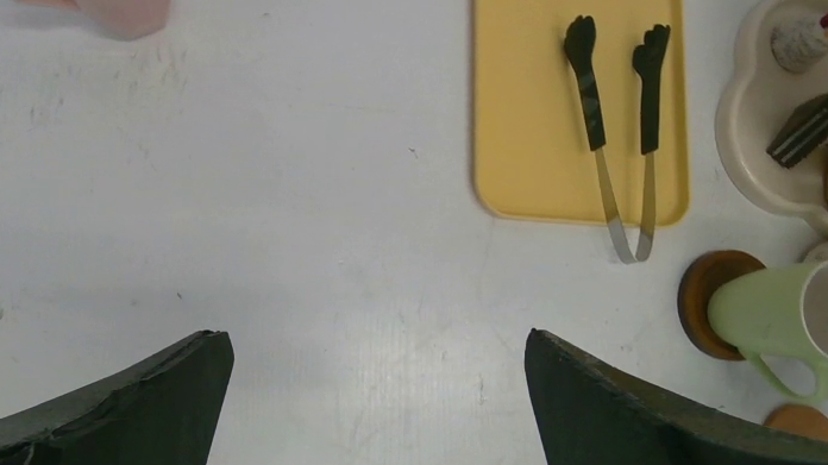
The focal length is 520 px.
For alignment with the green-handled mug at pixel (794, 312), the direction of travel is right.
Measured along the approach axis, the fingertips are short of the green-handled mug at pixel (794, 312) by 0.155m.
